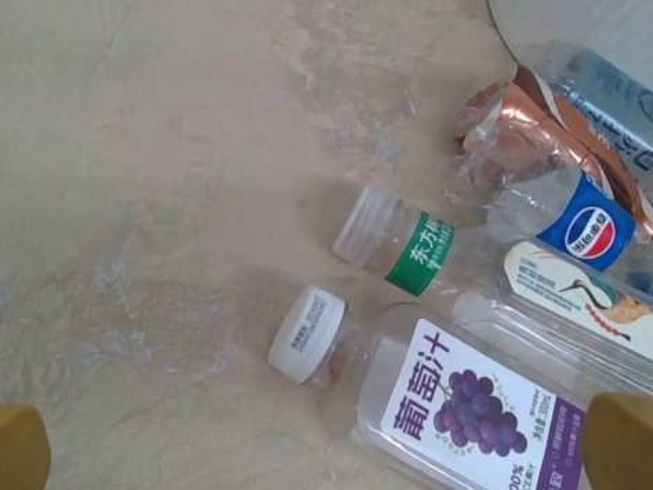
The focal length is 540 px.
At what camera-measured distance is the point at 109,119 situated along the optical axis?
0.891 ft

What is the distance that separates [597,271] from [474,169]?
0.273ft

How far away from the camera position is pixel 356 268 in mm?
287

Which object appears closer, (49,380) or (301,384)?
(49,380)

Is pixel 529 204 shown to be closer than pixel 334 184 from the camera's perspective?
Yes

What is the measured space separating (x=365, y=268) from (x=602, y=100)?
0.194 meters

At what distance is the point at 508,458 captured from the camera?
0.230m

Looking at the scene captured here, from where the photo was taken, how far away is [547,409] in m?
0.244

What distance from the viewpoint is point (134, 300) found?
241mm

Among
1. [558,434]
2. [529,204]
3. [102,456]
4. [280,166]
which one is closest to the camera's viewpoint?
[102,456]

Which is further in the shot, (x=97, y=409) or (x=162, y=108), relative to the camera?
(x=162, y=108)

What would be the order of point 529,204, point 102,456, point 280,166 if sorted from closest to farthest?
point 102,456, point 529,204, point 280,166

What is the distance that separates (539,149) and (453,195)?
0.056 meters

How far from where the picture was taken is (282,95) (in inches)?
12.48

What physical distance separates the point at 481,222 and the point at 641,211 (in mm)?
112

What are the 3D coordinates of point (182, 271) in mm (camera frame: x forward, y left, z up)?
(254, 68, -12)

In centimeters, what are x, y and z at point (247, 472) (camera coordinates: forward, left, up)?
(23.0, 3.4, -9.7)

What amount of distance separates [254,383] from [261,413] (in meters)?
0.014

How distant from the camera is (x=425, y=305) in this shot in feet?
0.869

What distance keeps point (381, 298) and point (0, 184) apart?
0.193 metres

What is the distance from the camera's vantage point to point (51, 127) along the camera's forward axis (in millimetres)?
259

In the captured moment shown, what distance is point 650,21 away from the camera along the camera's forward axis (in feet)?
1.074

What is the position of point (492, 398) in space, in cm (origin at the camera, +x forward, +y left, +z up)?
(23.8, -7.2, -6.6)
